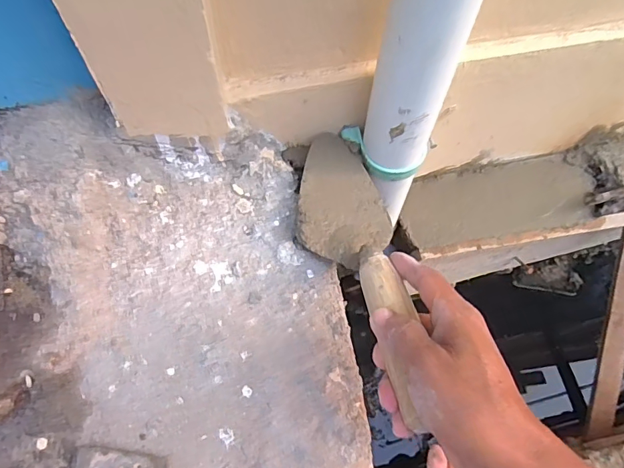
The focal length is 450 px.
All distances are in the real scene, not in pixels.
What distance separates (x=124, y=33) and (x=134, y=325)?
22.3 centimetres

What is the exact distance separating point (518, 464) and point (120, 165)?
0.363m

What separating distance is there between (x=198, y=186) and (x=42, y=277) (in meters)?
0.151

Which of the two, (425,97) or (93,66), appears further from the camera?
(425,97)

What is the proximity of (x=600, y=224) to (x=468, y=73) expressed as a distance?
0.292 metres

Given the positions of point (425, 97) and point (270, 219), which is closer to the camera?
point (425, 97)

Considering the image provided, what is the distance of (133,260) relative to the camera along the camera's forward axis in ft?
1.255

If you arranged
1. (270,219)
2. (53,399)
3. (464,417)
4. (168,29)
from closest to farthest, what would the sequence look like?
(464,417)
(168,29)
(53,399)
(270,219)

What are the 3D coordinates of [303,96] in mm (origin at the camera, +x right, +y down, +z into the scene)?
(-8, -125, 408)

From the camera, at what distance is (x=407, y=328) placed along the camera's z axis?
28.4 cm

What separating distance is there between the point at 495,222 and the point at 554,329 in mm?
704

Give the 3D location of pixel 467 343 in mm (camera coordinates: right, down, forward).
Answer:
(87, 62, 261)

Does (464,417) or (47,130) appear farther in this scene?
(47,130)

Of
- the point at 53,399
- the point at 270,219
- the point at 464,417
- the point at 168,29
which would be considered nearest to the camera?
the point at 464,417

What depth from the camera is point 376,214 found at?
428 mm

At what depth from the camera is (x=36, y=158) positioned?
0.366m

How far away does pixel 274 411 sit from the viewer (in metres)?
0.354

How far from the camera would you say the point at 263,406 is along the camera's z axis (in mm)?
354

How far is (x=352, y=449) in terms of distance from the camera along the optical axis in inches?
13.97

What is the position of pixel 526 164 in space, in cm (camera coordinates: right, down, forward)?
(28.1, -9.2, 60.8)

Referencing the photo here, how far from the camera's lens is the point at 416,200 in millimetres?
581

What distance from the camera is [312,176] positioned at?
42.3cm

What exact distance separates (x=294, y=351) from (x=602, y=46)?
39.9 cm
